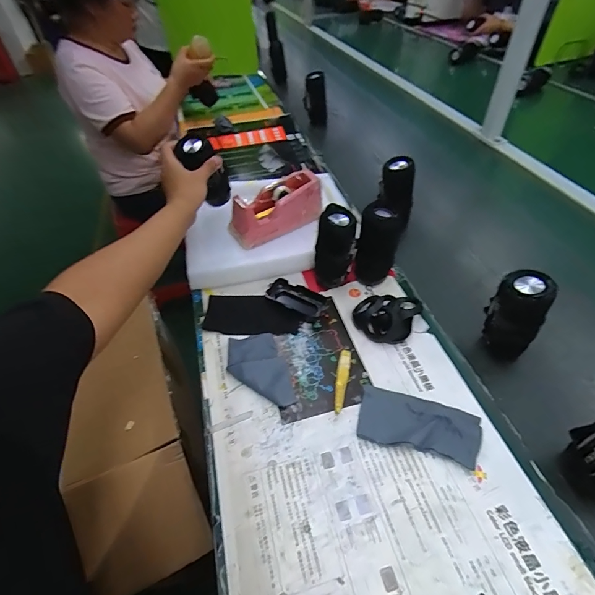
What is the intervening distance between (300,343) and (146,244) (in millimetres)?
283

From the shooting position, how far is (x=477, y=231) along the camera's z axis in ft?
3.876

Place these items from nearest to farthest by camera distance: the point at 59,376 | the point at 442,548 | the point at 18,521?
1. the point at 442,548
2. the point at 18,521
3. the point at 59,376

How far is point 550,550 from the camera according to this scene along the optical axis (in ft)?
1.247

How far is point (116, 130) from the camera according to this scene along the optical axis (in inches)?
43.35

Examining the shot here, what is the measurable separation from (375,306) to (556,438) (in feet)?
0.976

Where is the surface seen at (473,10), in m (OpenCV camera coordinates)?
(1.022, -1.665, 2.044)

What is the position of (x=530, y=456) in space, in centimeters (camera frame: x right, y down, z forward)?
(29.6, 20.2, 44.7)

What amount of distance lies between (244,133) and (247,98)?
1.261 feet

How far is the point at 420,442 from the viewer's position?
458mm

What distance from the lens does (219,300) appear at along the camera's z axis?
65.9cm

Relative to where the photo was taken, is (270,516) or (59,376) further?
(59,376)

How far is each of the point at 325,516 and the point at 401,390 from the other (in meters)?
0.201

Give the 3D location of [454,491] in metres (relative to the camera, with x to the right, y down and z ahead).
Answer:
(0.190, 0.234, 0.425)

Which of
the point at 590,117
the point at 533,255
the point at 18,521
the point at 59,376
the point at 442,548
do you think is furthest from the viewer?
the point at 590,117

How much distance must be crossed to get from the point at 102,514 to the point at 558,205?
1261 mm

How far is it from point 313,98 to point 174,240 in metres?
0.929

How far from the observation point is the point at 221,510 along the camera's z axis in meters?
0.426

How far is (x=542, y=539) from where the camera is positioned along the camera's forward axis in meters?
0.387

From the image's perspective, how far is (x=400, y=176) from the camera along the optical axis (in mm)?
729

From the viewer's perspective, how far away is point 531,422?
482 millimetres

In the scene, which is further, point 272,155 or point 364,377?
point 272,155

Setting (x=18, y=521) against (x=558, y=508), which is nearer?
(x=558, y=508)
